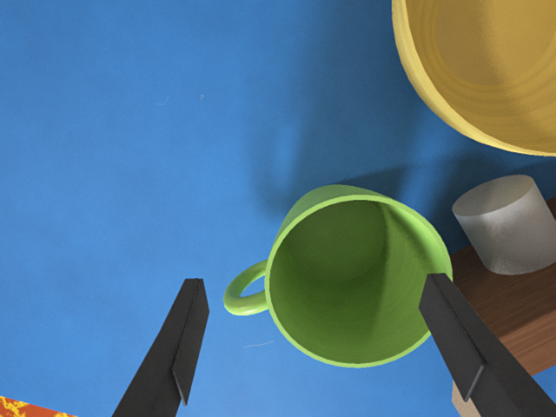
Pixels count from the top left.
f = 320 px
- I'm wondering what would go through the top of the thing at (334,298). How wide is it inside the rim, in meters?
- 0.084 meters
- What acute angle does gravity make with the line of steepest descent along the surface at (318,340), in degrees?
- 2°
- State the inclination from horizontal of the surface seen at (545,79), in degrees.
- 36°
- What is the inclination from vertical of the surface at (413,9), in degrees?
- 47°
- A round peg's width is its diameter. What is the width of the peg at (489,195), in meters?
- 0.043 meters
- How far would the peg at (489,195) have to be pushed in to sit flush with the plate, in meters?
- 0.042 meters
